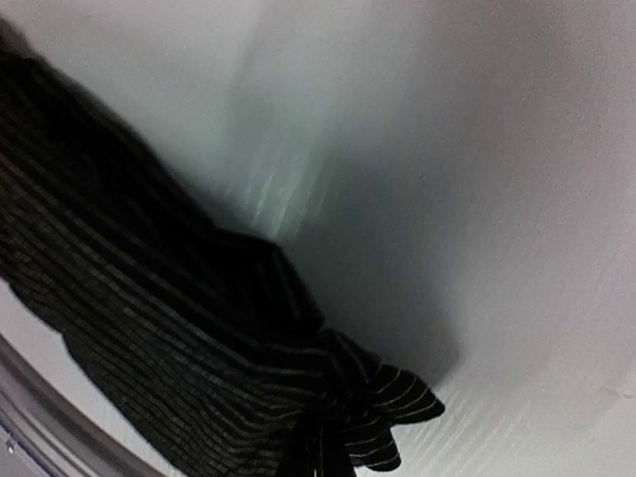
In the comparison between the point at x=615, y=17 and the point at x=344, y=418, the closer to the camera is the point at x=615, y=17.
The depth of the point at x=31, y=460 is 19.4 centimeters.
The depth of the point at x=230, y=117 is 10.2 centimeters.
